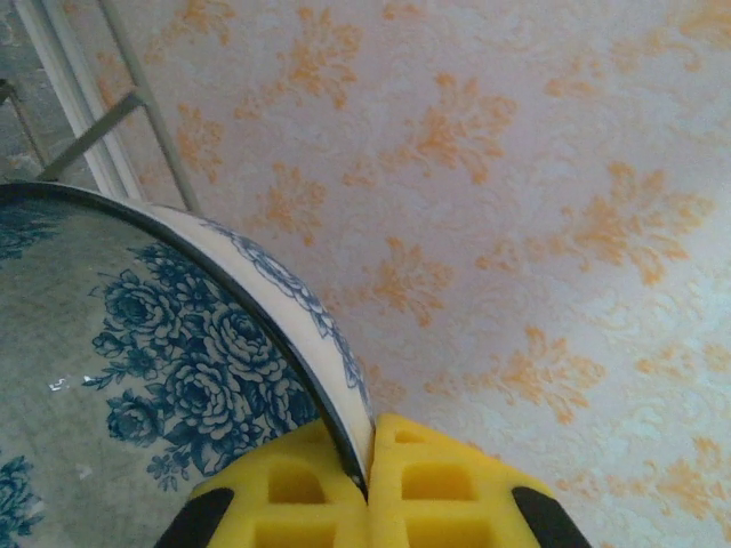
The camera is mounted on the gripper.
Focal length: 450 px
For this image, is the camera closer to the surface at (303,159) or not, when compared with the blue-white bowl at (137,343)? Answer yes or no.

no

distance camera the surface at (390,226)
In cm, please.

26.9

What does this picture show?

A yellow gripper is at the rim of a bowl with blue flowers, above a pale surface with an orange floral pattern.

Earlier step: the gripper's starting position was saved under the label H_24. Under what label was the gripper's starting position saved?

It was saved under the label H_24.

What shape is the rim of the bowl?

The rim is curved, like part of a circle.

Given the surface at (391,217) and the surface at (528,174), return the one closer to the camera.

surface at (528,174)

What's the range from the camera to the surface at (621,257)? In cm, please.

21.2

